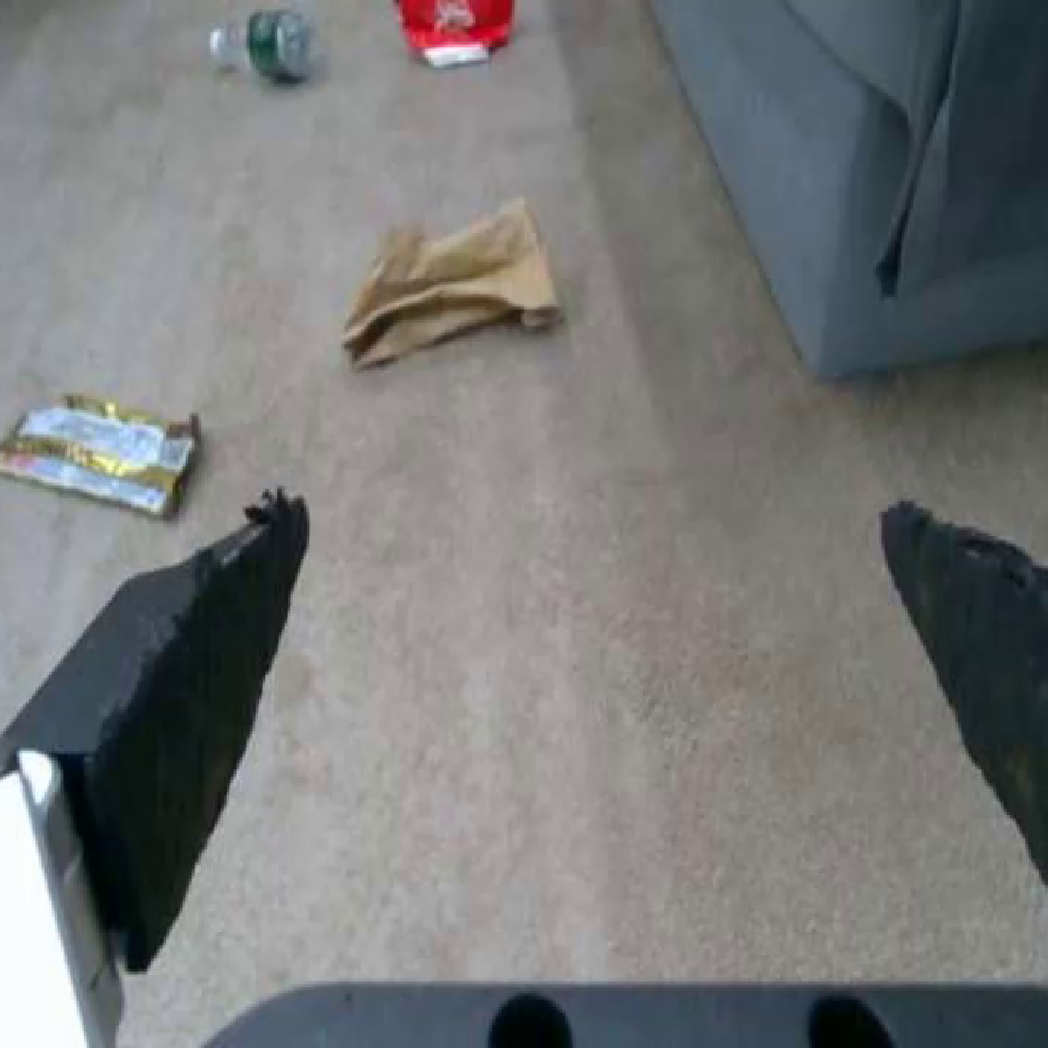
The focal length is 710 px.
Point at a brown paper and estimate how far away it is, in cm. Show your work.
Position in the image: (430, 288)
Edges: (354, 306), (546, 260)
Size in the image = √((546 - 354)² + (306 - 260)²) = 197 px
True size ≈ 16.2 cm
Distance = focal length · true size / size in the image = 710 · 16.2 / 197 = 58.4 cm
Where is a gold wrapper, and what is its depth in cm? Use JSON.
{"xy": [99, 449], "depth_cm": 58.9}
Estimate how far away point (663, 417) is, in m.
0.54
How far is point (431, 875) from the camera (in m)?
0.39
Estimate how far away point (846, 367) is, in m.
0.52
